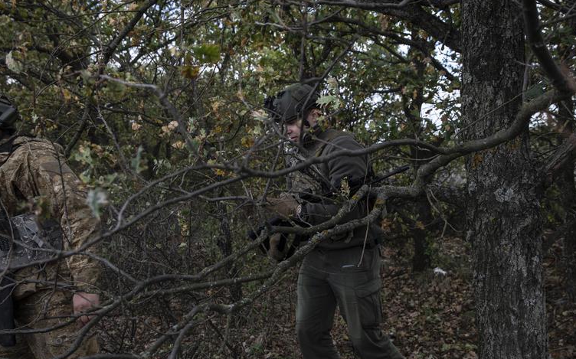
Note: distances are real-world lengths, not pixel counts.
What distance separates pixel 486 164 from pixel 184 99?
3515 mm

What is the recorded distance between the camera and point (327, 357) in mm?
3508

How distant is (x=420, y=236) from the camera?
7.20 metres

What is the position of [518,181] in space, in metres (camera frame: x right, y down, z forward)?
(1.41, 0.01, 2.94)

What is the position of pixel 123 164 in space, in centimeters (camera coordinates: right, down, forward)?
(-62, -5, 184)

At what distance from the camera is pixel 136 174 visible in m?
1.60

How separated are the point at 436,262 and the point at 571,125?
3583 millimetres

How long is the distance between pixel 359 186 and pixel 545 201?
358cm

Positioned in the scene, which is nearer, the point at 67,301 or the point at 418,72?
the point at 67,301

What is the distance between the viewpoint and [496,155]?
298cm

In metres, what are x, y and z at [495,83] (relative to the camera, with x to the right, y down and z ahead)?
(1.29, -0.60, 3.00)

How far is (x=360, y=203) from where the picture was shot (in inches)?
121

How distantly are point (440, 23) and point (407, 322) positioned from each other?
13.8 ft

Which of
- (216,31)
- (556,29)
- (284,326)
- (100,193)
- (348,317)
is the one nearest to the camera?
(100,193)

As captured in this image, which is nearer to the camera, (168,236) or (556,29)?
(556,29)

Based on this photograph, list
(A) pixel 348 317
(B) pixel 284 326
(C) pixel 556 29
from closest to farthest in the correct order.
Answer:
(C) pixel 556 29, (A) pixel 348 317, (B) pixel 284 326

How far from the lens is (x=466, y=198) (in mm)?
3176

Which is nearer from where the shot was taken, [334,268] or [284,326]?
[334,268]

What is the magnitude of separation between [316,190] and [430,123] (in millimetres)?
2094

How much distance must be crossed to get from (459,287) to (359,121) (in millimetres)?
3277

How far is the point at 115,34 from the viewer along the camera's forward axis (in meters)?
4.40

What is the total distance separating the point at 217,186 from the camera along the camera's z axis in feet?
5.50

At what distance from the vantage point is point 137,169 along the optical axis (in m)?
1.44
